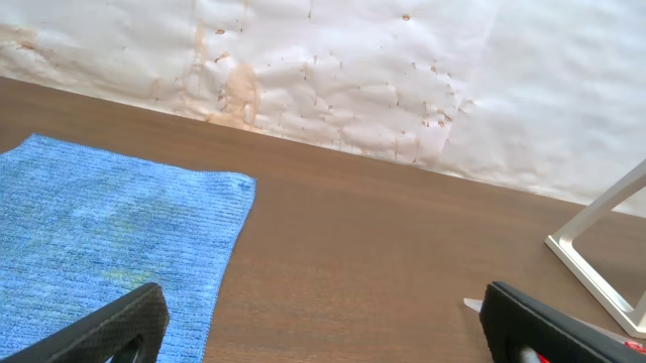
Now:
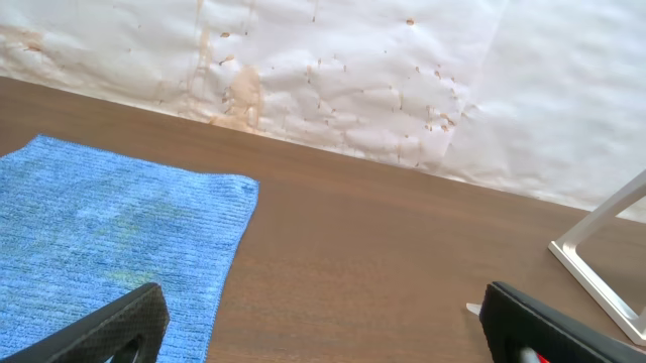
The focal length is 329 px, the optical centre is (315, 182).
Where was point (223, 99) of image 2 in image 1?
[219, 96]
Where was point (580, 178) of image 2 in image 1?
[577, 173]
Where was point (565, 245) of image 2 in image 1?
[562, 239]
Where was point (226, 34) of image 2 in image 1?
[221, 31]
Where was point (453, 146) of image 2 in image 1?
[450, 142]
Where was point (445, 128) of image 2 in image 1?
[442, 124]
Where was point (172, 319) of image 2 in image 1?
[170, 317]
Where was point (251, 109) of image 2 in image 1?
[248, 106]
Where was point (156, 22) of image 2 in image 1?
[151, 19]
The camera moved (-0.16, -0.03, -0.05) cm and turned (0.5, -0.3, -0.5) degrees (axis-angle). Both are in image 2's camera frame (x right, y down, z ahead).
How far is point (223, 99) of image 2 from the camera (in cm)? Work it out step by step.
Match in image 1: (219, 96)
Lens distortion: small
Without the rotation = (219, 96) rotated by (-0.5, 0.3, 0.5) degrees = (222, 98)
Shift in x = 222 - 223 = -1 px, too small to triangulate
Estimated depth ≈ 57.4 cm
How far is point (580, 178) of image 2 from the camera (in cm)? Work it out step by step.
Match in image 1: (577, 173)
Lens distortion: small
Without the rotation = (577, 173) rotated by (-0.5, 0.3, 0.5) degrees = (580, 178)
Shift in x = 580 - 580 = 0 px, too small to triangulate
Estimated depth ≈ 64.5 cm
